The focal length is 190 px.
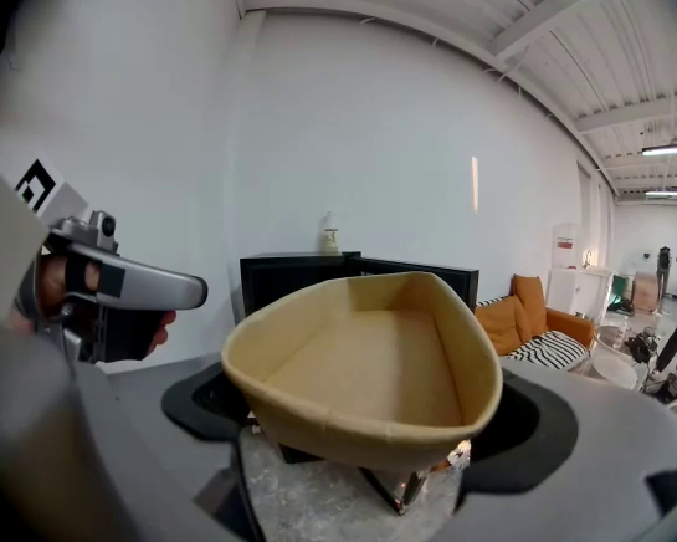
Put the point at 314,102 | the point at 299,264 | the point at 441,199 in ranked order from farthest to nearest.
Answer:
1. the point at 441,199
2. the point at 314,102
3. the point at 299,264

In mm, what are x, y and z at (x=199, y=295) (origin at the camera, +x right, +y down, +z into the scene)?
(-107, 19, 129)

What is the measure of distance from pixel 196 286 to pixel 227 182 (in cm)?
94.3

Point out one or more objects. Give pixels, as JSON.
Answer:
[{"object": "container", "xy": [372, 364]}]

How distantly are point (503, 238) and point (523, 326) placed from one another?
2.237 feet

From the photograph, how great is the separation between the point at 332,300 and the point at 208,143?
1.093m

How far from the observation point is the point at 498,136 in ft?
3.218

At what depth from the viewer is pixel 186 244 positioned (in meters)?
0.715

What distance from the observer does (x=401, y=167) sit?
93.6cm

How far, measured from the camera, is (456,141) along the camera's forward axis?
3.113ft

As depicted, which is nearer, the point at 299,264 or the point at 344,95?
the point at 299,264

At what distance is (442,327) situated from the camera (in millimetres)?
128

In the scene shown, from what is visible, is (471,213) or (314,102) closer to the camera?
(314,102)

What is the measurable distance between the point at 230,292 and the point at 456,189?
1.440m

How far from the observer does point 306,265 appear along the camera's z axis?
602mm

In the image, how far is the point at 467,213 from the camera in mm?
1035

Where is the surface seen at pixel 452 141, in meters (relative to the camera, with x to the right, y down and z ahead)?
(0.737, -0.862, 0.946)

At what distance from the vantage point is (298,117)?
0.822m
